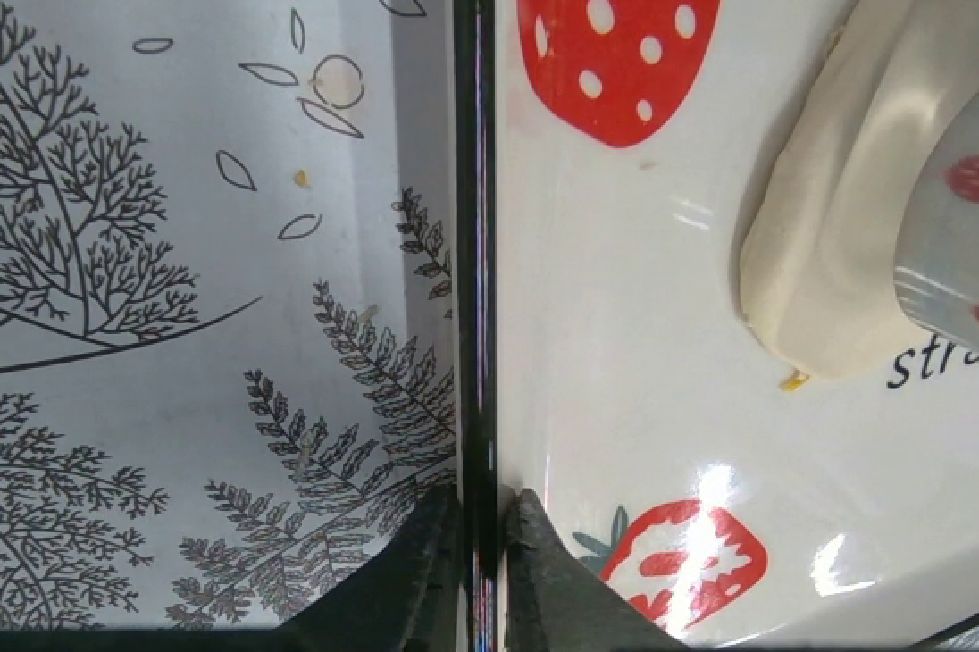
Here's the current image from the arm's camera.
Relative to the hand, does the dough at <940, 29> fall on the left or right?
Right.
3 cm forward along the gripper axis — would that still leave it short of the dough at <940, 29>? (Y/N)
Y.
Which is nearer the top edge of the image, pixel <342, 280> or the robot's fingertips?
Pixel <342, 280>.
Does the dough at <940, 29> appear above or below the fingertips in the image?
Above.
